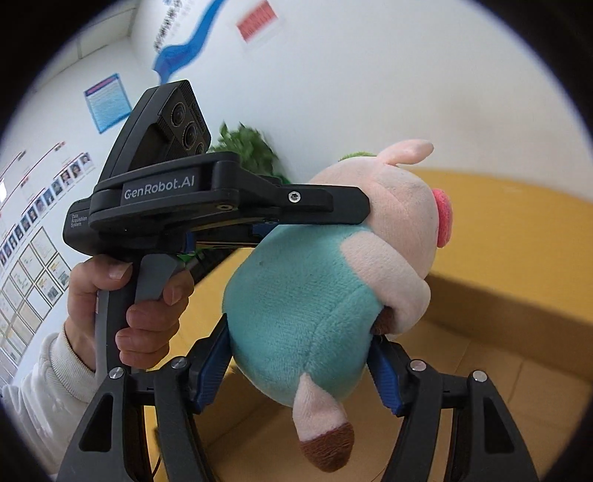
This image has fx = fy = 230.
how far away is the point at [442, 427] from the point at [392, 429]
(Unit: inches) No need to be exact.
2
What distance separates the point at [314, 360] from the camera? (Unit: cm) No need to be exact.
8
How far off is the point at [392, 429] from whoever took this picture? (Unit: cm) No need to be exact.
17
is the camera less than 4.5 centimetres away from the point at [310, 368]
no
